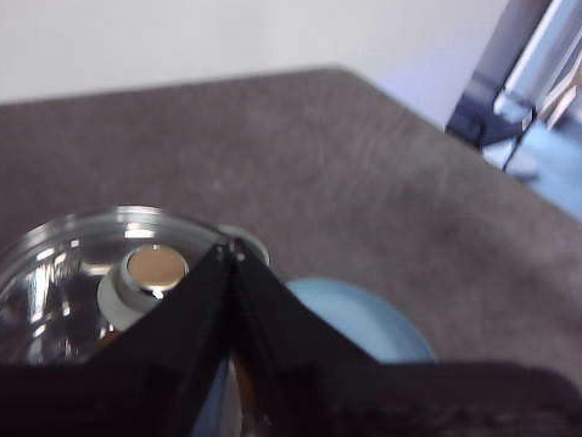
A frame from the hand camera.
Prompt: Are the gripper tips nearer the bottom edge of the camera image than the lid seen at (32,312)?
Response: no

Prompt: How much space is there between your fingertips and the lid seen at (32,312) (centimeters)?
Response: 31.9 cm

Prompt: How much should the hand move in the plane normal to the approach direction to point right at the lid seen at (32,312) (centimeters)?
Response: left 14.3 cm, down 18.2 cm

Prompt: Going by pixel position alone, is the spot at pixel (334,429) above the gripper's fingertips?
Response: no

